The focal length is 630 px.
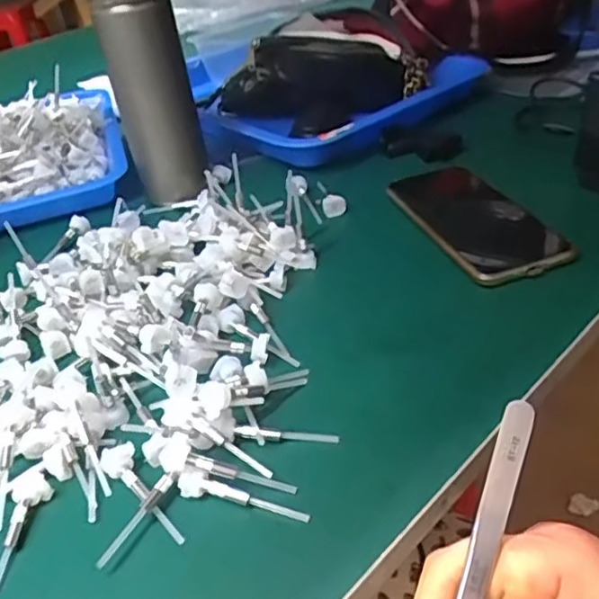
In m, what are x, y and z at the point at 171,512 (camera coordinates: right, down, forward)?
(-0.063, 0.105, 0.309)

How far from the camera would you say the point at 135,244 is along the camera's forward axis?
0.473m

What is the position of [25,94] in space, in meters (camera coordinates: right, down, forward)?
(-0.310, -0.232, 0.712)

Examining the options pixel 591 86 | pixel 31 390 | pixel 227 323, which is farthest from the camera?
pixel 591 86

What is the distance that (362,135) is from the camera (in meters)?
0.572

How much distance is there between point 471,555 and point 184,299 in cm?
28.0

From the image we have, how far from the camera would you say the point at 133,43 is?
0.513 meters

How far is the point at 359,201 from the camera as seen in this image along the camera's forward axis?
53.8 centimetres

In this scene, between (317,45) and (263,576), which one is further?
(317,45)

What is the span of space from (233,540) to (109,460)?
84 millimetres

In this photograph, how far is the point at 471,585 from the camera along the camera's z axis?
0.712 feet

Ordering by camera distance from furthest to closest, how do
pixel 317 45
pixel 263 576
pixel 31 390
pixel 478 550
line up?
1. pixel 317 45
2. pixel 31 390
3. pixel 263 576
4. pixel 478 550

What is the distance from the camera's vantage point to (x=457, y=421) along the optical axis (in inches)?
13.31

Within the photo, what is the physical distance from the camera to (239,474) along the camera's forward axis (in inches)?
12.40

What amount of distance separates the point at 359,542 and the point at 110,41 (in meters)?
0.436

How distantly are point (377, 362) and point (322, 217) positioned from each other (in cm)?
18.3

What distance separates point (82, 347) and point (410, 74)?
430 millimetres

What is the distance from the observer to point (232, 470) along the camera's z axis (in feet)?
1.035

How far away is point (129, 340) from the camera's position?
0.403 m

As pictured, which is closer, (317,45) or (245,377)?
(245,377)

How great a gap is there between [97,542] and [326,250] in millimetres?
271

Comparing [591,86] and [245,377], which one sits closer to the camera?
[245,377]

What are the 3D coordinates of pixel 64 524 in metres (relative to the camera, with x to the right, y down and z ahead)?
(-0.119, 0.114, 0.317)
